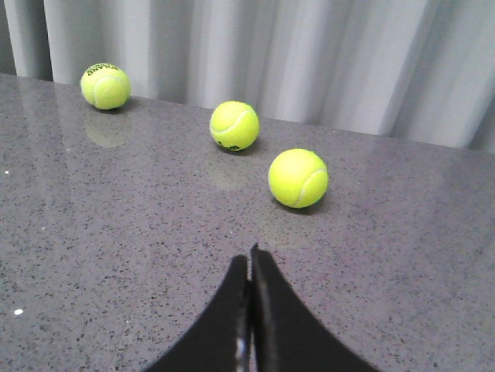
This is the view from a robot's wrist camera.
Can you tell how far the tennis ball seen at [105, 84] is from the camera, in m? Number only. 0.540
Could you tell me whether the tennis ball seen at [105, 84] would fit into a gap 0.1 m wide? Yes.
